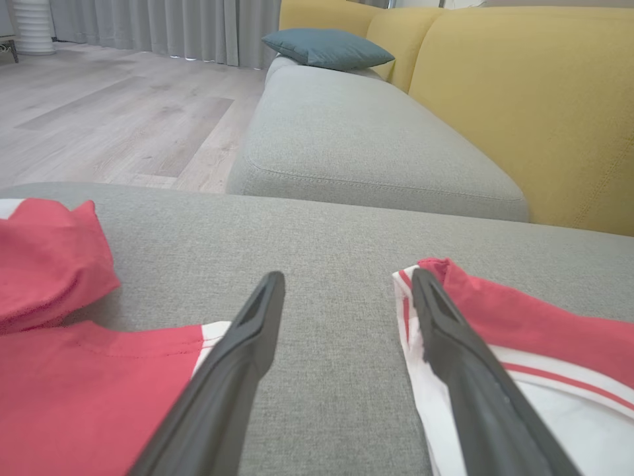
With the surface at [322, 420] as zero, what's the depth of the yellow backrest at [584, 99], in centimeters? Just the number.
37.2

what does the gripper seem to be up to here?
it seems to be handling or folding the red and white cloth on the sofa.

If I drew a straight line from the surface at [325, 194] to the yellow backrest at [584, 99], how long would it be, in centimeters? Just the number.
49.1

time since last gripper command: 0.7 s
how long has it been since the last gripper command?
it's been 0.7 s since the last gripper command.

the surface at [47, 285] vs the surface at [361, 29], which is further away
surface at [361, 29]

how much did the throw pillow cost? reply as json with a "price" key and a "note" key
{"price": null, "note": "can't tell the price from a photo"}

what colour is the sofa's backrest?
mustard yellow

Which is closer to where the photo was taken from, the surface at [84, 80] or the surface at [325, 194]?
surface at [325, 194]

